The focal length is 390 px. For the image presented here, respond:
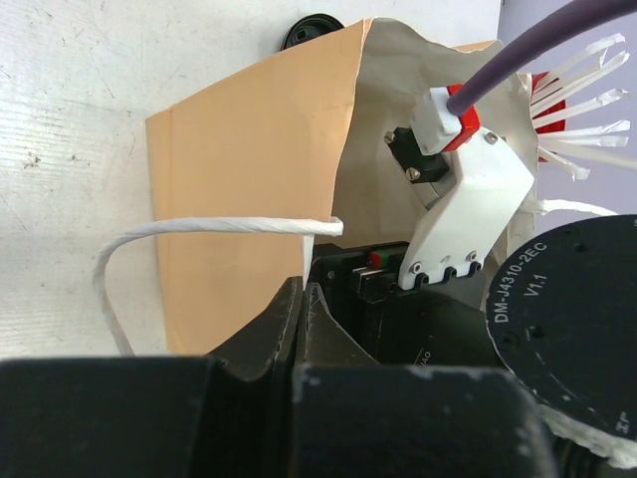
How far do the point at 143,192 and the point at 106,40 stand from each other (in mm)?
121

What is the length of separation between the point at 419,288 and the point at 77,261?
10.74 inches

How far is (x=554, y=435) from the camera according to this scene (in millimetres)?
79

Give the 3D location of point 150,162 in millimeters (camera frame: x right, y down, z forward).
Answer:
(-139, -68, 328)

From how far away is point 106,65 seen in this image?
0.306 meters

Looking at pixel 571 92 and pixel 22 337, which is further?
pixel 571 92

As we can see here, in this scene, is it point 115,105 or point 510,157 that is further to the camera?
point 115,105

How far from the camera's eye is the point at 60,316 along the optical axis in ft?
1.003

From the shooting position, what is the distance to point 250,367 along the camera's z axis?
0.230ft

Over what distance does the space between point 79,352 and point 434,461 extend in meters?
0.359

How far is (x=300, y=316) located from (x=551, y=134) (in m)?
0.520

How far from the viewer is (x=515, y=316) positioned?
9.2cm

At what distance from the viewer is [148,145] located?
327 mm

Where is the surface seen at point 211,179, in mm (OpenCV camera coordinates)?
(-62, -38, 230)

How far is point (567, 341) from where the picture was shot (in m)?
0.083

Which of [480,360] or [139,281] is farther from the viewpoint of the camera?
[139,281]

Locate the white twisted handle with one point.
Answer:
(200, 227)

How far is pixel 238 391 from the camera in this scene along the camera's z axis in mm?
42
